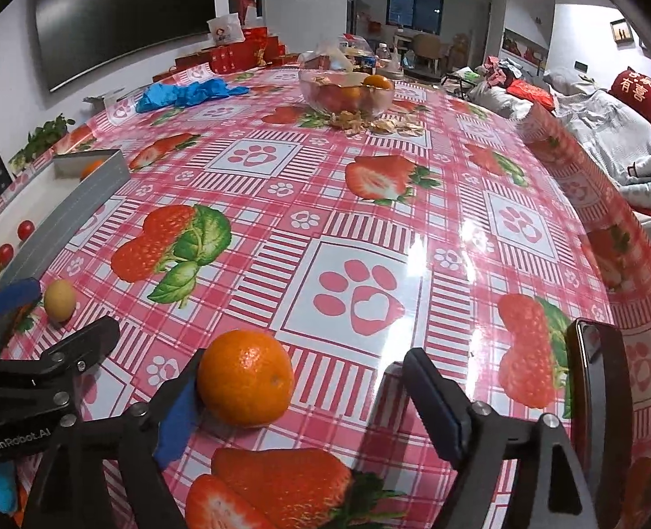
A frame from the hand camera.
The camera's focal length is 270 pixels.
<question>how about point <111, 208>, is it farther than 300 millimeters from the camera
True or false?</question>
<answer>False</answer>
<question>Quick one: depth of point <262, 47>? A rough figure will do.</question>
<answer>I'd estimate 1941 millimeters.</answer>
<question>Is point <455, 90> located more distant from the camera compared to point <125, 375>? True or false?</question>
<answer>True</answer>
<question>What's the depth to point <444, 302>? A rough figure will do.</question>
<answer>The camera is 142 millimeters from point <444, 302>.</answer>
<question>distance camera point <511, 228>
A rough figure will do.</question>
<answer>It's 192 millimeters away.</answer>
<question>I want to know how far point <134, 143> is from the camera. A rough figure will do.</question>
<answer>285 millimeters from the camera.</answer>
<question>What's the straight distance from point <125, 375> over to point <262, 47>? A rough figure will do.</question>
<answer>Looks like 2840 millimeters.</answer>
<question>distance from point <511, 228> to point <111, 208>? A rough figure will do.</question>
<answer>Roughly 350 millimeters.</answer>
